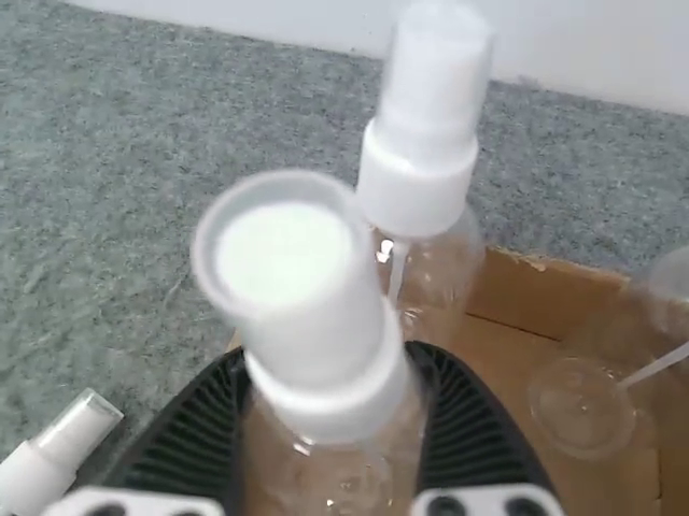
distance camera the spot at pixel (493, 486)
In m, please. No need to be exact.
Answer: It's roughly 0.08 m from the lens.
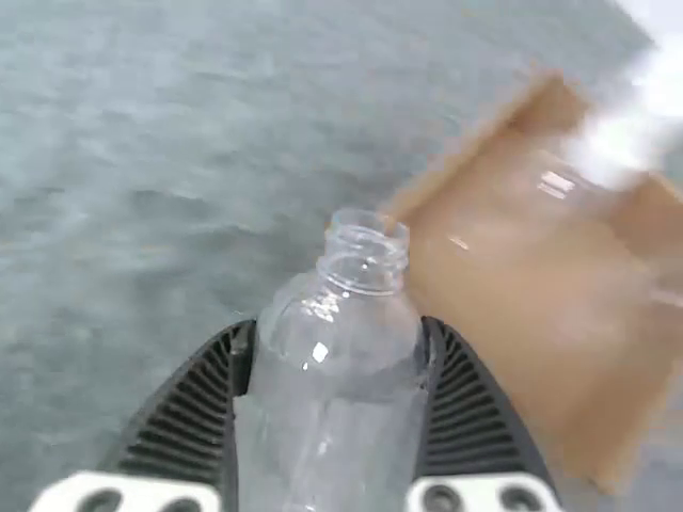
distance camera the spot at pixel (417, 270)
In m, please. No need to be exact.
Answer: It's roughly 0.29 m from the lens.
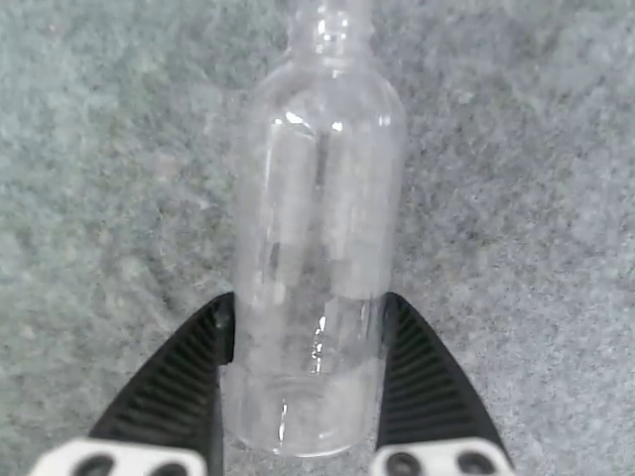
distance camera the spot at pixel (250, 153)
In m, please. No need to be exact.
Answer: It's roughly 0.12 m from the lens.
